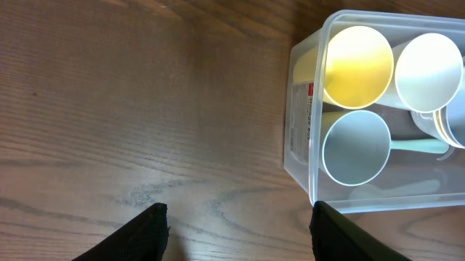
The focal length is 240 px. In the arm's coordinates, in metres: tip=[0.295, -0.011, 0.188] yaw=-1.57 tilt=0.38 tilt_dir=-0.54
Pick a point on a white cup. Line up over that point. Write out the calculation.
White cup: pixel (423, 87)
Where the gripper would land: (200, 137)
Offset right in the image ≈ 0.227 m
Offset up in the image ≈ 0.063 m
Image right, in the arm's axes = (cos(yaw), sin(yaw)) = (cos(-1.57), sin(-1.57)) = (0.001, -1.000)
Image up, in the arm's axes = (-sin(yaw), cos(yaw)) = (1.000, 0.001)
Move = offset right × image right + offset up × image up = 0.227 × (0.001, -1.000) + 0.063 × (1.000, 0.001) = (0.063, -0.227) m
Target = tip + move = (0.295, -0.011) + (0.063, -0.227) = (0.358, -0.238) m
Distance to move = √(0.063² + (-0.227)²) = 0.236 m
Lined up before moving (within 0.02 m)? 0.236 ≥ 0.02, so no
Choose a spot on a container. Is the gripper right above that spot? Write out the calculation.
Container: pixel (397, 189)
Where the gripper would land: (200, 137)
Offset right in the image ≈ 0.252 m
Offset up in the image ≈ -0.067 m
Image right, in the arm's axes = (cos(yaw), sin(yaw)) = (cos(-1.57), sin(-1.57)) = (0.001, -1.000)
Image up, in the arm's axes = (-sin(yaw), cos(yaw)) = (1.000, 0.001)
Move = offset right × image right + offset up × image up = 0.252 × (0.001, -1.000) + (-0.067) × (1.000, 0.001) = (-0.067, -0.252) m
Target = tip + move = (0.295, -0.011) + (-0.067, -0.252) = (0.228, -0.263) m
Distance to move = √((-0.067)² + (-0.252)²) = 0.261 m
Lined up (within 0.02 m)? 0.261 ≥ 0.02, so no
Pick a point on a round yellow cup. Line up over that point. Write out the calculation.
Round yellow cup: pixel (359, 59)
Where the gripper would land: (200, 137)
Offset right in the image ≈ 0.165 m
Offset up in the image ≈ 0.092 m
Image right, in the arm's axes = (cos(yaw), sin(yaw)) = (cos(-1.57), sin(-1.57)) = (0.001, -1.000)
Image up, in the arm's axes = (-sin(yaw), cos(yaw)) = (1.000, 0.001)
Move = offset right × image right + offset up × image up = 0.165 × (0.001, -1.000) + 0.092 × (1.000, 0.001) = (0.092, -0.165) m
Target = tip + move = (0.295, -0.011) + (0.092, -0.165) = (0.387, -0.176) m
Distance to move = √(0.092² + (-0.165)²) = 0.189 m
Lined up before moving (within 0.02 m)? 0.189 ≥ 0.02, so no
